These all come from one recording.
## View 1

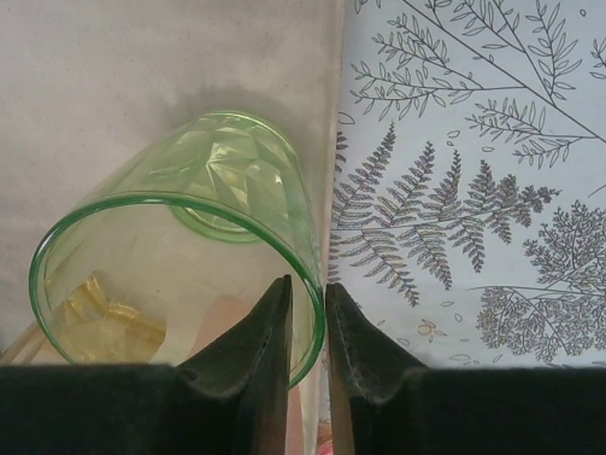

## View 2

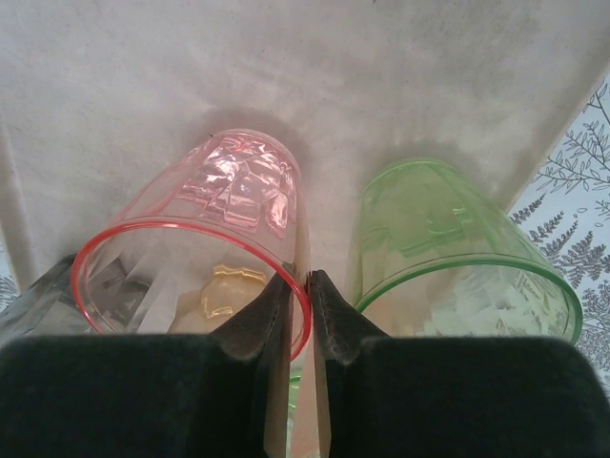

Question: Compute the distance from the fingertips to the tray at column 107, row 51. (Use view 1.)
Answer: Roughly 12.2 centimeters.

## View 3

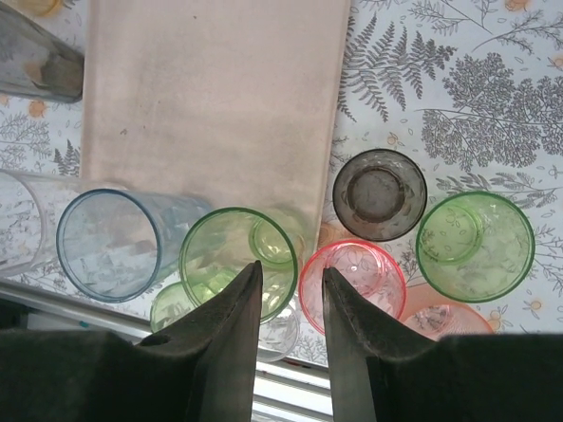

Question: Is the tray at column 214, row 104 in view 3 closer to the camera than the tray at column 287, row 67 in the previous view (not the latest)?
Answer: No.

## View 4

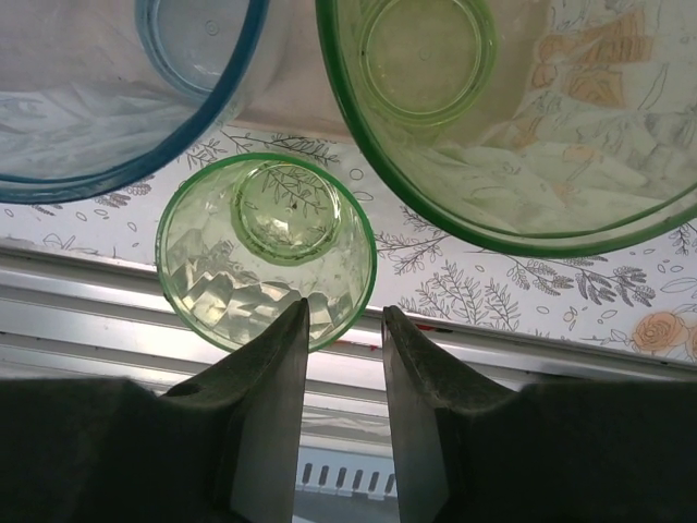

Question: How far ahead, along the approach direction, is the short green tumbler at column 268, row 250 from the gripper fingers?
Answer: Roughly 3.8 centimeters.

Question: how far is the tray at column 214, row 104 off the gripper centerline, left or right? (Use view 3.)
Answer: 8.4 centimeters left.

